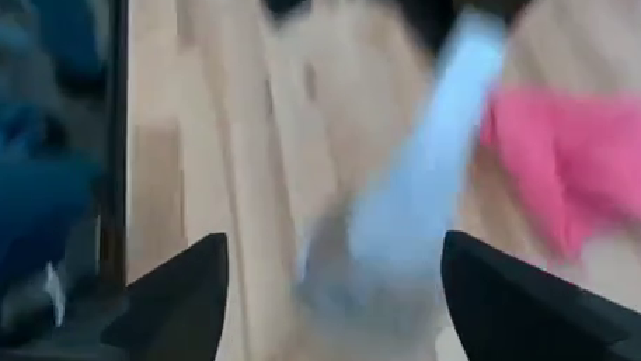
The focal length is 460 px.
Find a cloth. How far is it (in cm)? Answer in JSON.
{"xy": [582, 148], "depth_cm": 37.0}
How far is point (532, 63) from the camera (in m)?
0.450
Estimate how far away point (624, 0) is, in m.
0.484
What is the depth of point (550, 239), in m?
0.369
